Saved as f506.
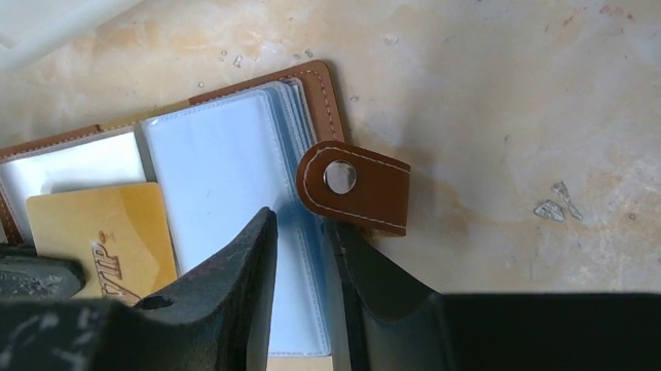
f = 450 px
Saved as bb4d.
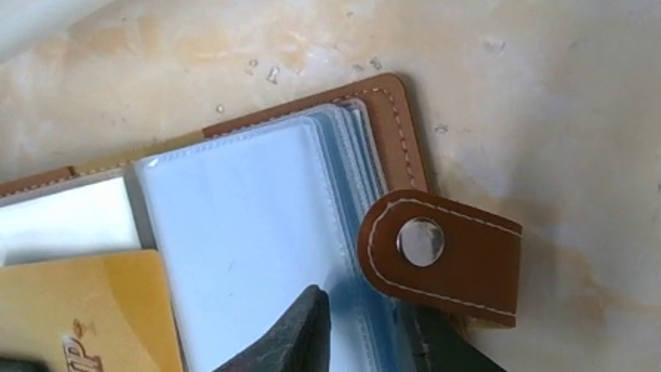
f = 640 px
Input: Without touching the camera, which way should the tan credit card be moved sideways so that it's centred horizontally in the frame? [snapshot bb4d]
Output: right
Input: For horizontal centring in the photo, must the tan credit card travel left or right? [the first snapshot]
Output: right
